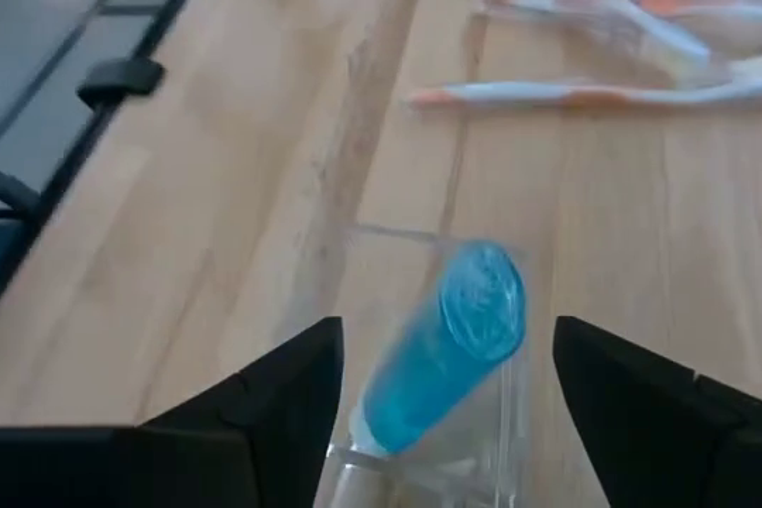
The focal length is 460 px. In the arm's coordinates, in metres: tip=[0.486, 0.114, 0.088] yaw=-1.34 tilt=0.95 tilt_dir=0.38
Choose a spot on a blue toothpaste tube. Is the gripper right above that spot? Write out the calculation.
Blue toothpaste tube: pixel (462, 346)
Where the gripper would land: (447, 333)
Offset right in the image ≈ 0.003 m
Offset up in the image ≈ -0.004 m
Image right, in the arm's axes = (cos(yaw), sin(yaw)) = (cos(-1.34), sin(-1.34)) = (0.229, -0.973)
Image up, in the arm's axes = (-sin(yaw), cos(yaw)) = (0.973, 0.229)
Move = offset right · image right + offset up · image up = 0.003 · (0.229, -0.973) + (-0.004) · (0.973, 0.229) = (-0.003, -0.004) m
Goal = tip + move = (0.486, 0.114) + (-0.003, -0.004) = (0.483, 0.110) m
Length of the move = √((-0.003)² + (-0.004)²) = 0.005 m
Lined up (within 0.02 m)? 0.005 < 0.02, so yes
